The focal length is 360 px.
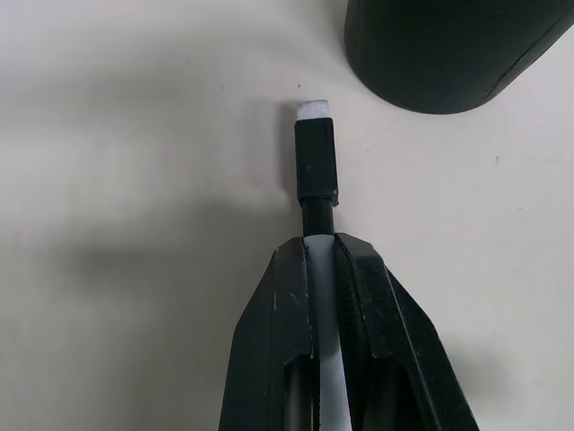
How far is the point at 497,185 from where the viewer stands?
0.108 metres

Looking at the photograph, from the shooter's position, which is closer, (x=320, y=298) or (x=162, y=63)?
(x=320, y=298)

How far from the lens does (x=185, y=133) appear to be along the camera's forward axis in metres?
0.112

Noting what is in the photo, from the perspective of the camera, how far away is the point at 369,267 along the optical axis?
7.5 cm

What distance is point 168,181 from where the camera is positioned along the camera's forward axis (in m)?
0.108

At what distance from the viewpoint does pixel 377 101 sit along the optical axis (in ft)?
0.386

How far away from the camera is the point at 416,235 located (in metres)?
0.103

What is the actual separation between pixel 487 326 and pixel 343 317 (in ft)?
0.160

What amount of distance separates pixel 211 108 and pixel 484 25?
0.260ft

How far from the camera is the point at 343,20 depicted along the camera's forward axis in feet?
0.416

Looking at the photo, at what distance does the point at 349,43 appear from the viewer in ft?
0.399

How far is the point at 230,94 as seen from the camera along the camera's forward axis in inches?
4.56

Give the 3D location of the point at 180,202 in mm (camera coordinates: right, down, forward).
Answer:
(-32, -5, 107)

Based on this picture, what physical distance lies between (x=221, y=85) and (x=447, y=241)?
0.086 m

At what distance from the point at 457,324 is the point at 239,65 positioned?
0.343ft

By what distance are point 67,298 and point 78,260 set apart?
11 mm

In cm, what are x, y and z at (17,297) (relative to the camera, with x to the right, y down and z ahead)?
(-7.7, 2.3, 10.0)

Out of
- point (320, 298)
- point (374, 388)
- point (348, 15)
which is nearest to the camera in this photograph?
point (374, 388)

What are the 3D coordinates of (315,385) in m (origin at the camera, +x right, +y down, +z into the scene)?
(0.005, 0.030, 0.063)

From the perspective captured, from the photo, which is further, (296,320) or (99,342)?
(99,342)

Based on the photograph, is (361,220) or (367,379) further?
(361,220)

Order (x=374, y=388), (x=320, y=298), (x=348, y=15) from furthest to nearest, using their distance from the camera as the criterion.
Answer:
(x=348, y=15) > (x=320, y=298) > (x=374, y=388)

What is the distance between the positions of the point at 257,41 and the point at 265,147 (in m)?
0.040
